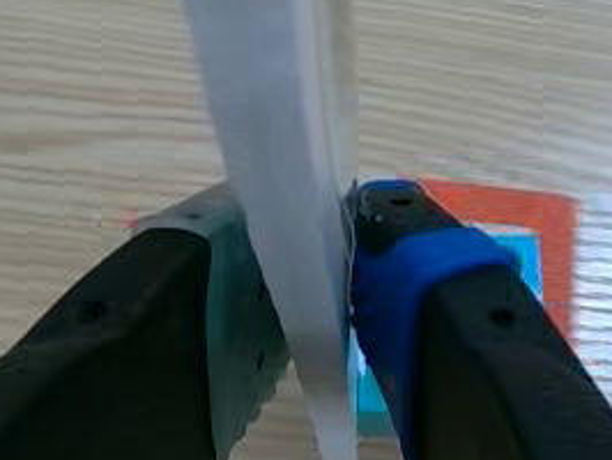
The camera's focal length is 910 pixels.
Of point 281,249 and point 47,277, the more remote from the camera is point 47,277.
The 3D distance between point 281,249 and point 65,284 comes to 136 mm.
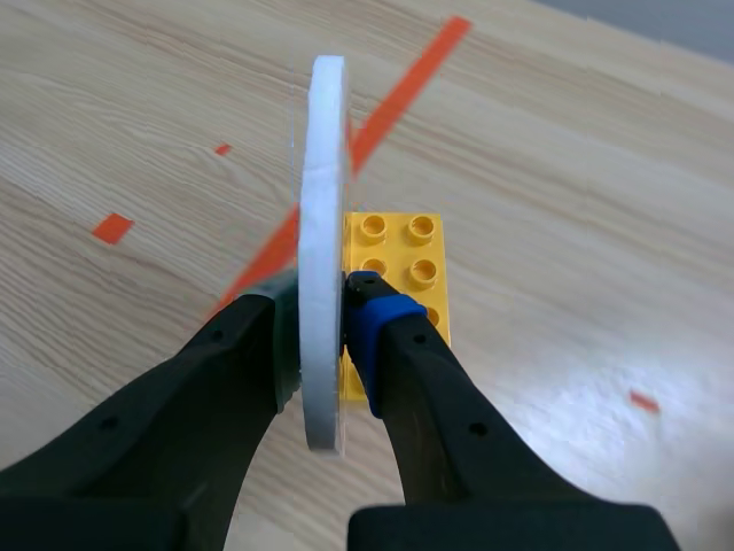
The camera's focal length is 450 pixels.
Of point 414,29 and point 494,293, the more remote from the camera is point 414,29.
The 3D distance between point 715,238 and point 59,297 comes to 411 mm.
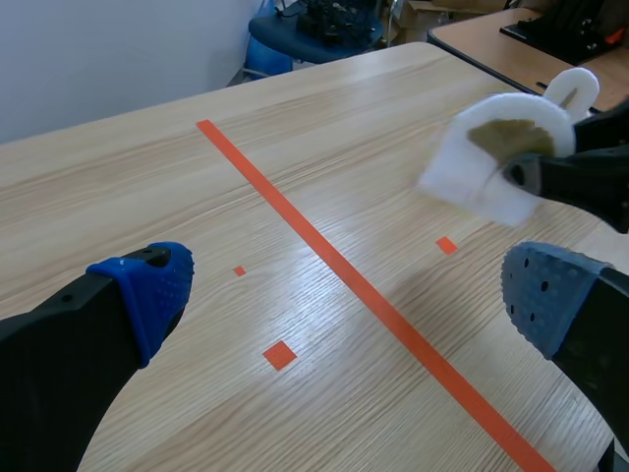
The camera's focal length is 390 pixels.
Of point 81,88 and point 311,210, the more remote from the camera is point 81,88.
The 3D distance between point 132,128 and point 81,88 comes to 721 mm.
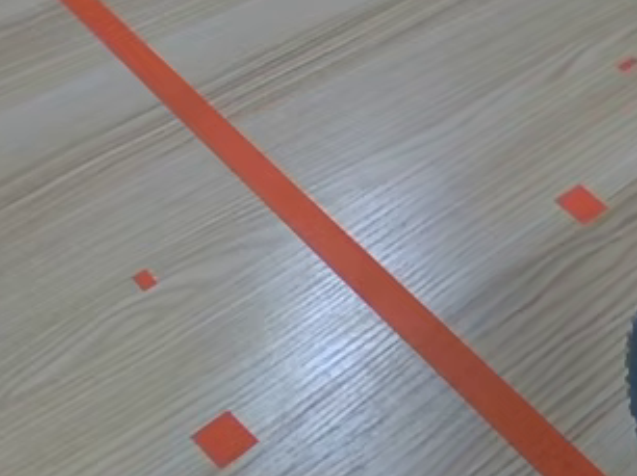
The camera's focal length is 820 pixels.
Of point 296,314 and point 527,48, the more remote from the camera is point 527,48.
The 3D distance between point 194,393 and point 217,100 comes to 186 mm.
